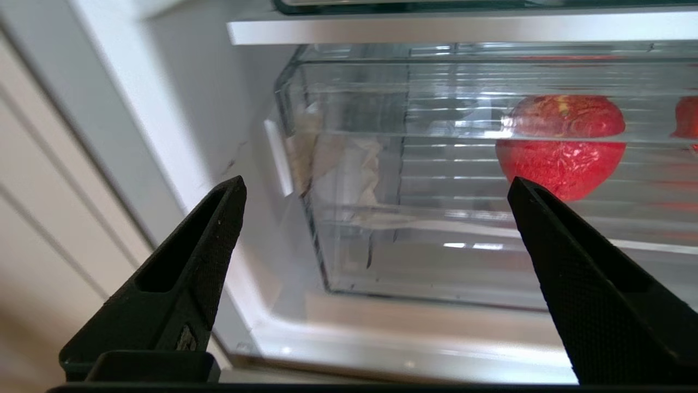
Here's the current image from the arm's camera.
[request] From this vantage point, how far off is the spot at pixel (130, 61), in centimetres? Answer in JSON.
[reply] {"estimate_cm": 17.1}
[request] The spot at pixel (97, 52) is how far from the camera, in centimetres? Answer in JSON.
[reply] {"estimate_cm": 16.6}
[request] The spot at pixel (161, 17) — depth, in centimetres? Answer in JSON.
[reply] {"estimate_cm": 16.5}
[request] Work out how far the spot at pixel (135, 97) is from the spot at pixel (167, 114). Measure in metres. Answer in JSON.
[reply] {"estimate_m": 0.017}
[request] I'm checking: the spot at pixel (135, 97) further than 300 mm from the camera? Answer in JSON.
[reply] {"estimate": false}
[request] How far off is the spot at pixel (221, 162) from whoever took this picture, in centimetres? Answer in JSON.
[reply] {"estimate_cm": 21.6}
